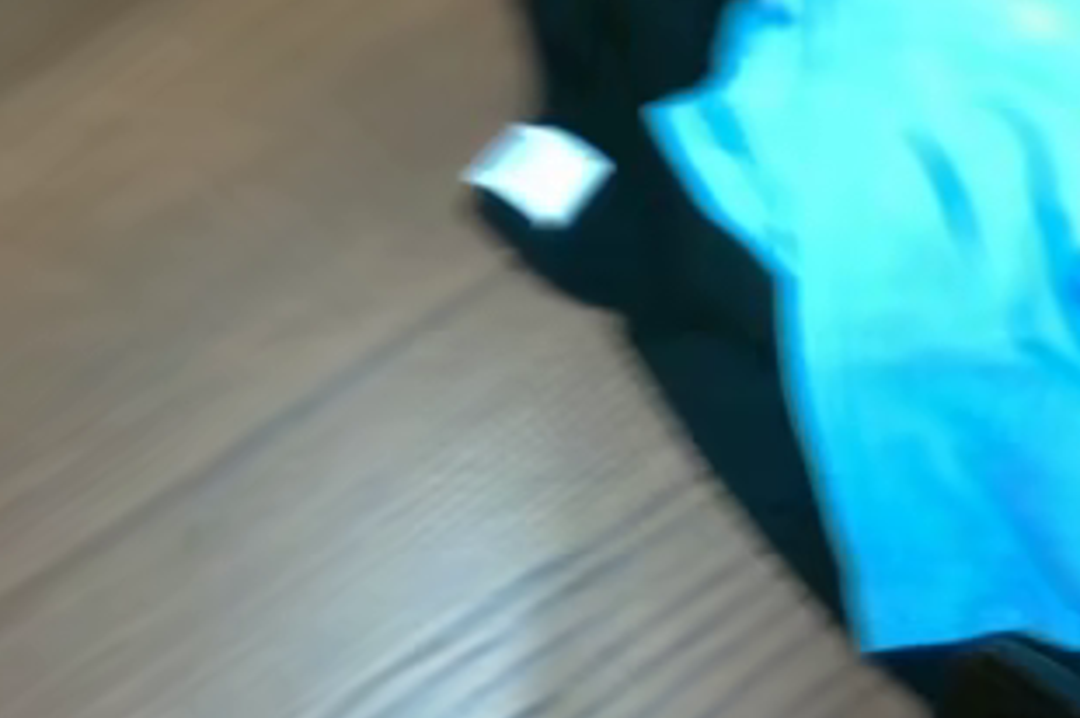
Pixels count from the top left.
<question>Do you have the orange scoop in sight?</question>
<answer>No</answer>
<question>Where in the image can you see the black garment?</question>
<answer>(642, 235)</answer>
<question>I want to know how far the light blue T-shirt at (1012, 325) is from the camera. Round it.</question>
<answer>Estimated at 30 centimetres.</answer>
<question>How much jaw opening does the white tag require? Round it.</question>
<answer>That'd be about 3 centimetres.</answer>
